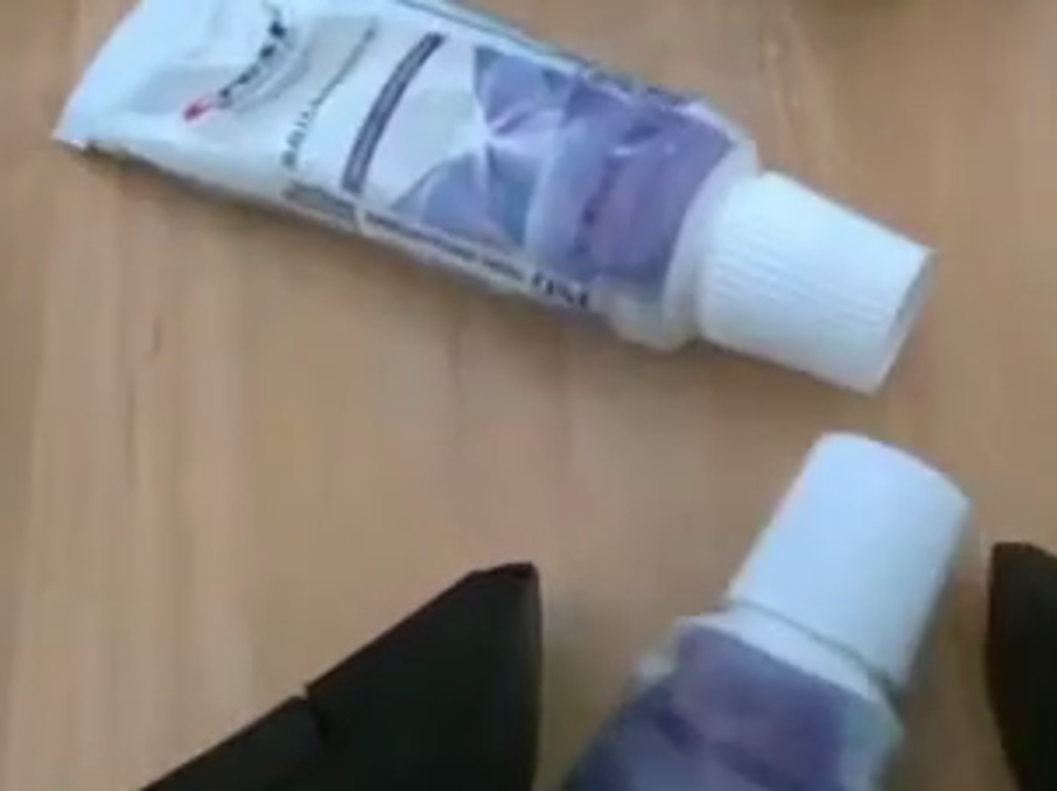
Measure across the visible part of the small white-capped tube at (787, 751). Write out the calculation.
Actual size ≈ 2.2 cm
Edges: (621, 707), (885, 778)
Apparent size = √((885 − 621)² + (778 − 707)²) = 273 px
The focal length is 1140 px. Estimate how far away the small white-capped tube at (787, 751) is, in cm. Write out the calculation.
Distance = focal length × actual size / apparent size = 1140 × 2.2 / 273 = 9.2 cm
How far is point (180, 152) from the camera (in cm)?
11.4
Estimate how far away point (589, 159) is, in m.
0.101
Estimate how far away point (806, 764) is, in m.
0.088
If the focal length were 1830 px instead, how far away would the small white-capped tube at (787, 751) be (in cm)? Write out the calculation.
Distance = focal length × actual size / apparent size = 1830 × 2.2 / 273 = 14.7 cm
